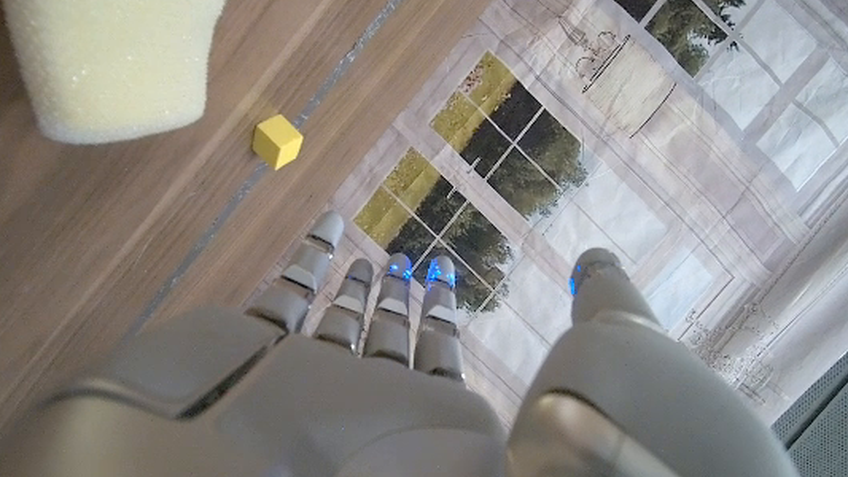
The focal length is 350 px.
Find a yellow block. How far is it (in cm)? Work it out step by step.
Location: (279, 137)
Edge pixels: (261, 157), (291, 126)
Apparent span = sqrt((291 - 261)^2 + (157 - 126)^2) = 43 px
Physical span ≈ 3.4 cm
Depth = focal length * physical span / apparent span = 350 * 3.4 / 43 = 27.7 cm
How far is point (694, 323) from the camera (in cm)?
63.1
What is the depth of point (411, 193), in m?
0.599
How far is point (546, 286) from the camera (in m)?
0.617
